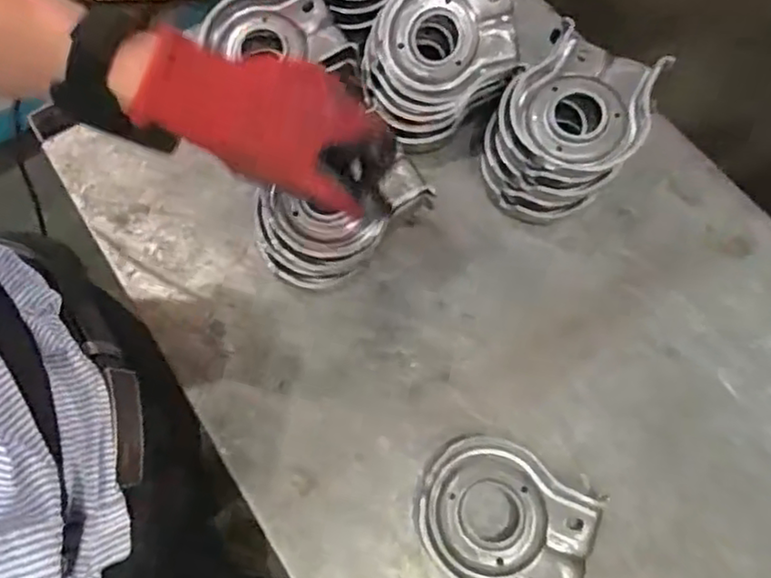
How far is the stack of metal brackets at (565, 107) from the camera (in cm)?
56.8
